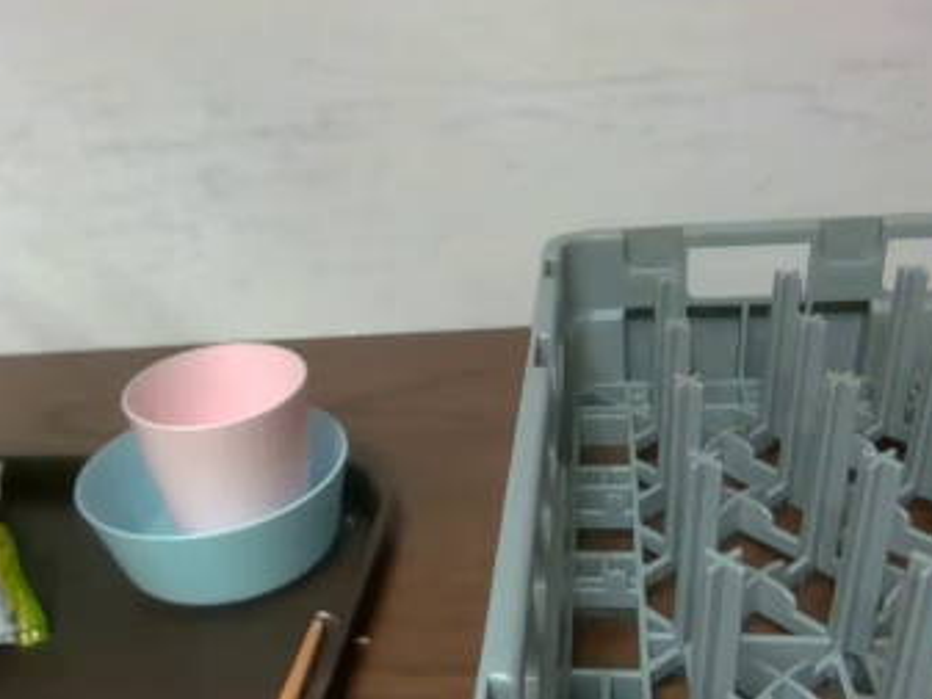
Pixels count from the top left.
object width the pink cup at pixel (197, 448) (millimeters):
65
